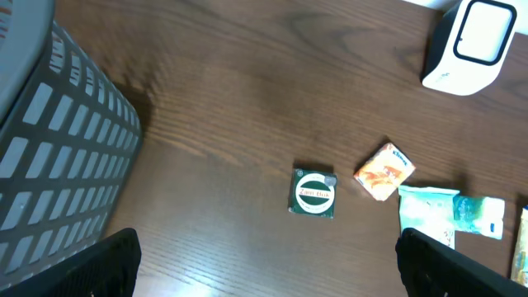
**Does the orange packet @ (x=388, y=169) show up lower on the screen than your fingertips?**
No.

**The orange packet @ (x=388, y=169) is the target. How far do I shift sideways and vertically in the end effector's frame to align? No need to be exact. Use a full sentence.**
In gripper coordinates, pointing the fingers straight at the orange packet @ (x=388, y=169) calls for a shift of 18 centimeters to the right and 13 centimeters down.

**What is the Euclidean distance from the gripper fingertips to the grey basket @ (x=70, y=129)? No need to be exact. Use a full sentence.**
The grey basket @ (x=70, y=129) lies roughly 20 centimeters from the fingertips.

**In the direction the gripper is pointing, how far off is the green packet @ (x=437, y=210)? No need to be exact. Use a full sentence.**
For the fingertips to be even with the green packet @ (x=437, y=210), the arm must advance 24 centimeters.

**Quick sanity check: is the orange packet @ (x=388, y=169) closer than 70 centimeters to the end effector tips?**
Yes

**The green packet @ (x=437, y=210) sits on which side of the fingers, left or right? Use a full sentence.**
To reach the green packet @ (x=437, y=210), the hand has to go right.

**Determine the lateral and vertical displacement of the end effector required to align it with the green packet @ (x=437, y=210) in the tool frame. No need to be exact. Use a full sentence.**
Aligning the claw with the green packet @ (x=437, y=210) in the gripper's own frame takes 25 centimeters to the right and 18 centimeters down.

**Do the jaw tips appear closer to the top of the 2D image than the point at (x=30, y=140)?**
No.

